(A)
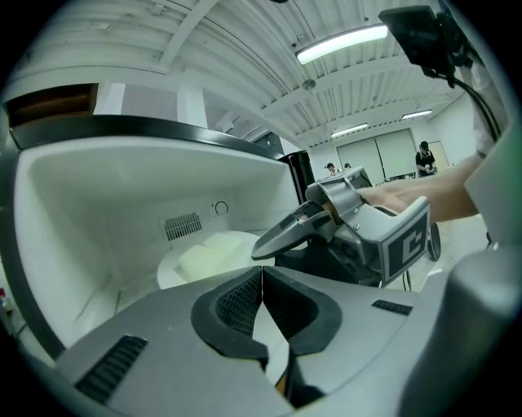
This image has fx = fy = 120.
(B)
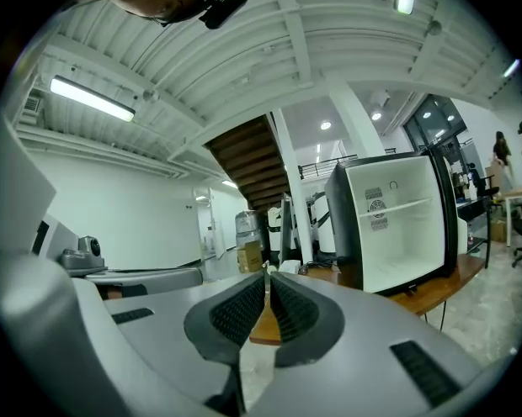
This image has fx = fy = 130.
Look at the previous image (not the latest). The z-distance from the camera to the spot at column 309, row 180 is 29.0 cm.
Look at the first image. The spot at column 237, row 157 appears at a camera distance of 15.4 cm.
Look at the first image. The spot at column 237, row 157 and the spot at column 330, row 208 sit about 13.6 cm from each other.
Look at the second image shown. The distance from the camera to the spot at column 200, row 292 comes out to 6.5 cm.
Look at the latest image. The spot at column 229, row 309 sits 6.3 cm from the camera.
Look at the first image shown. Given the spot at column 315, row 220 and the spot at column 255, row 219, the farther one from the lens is the spot at column 255, row 219.
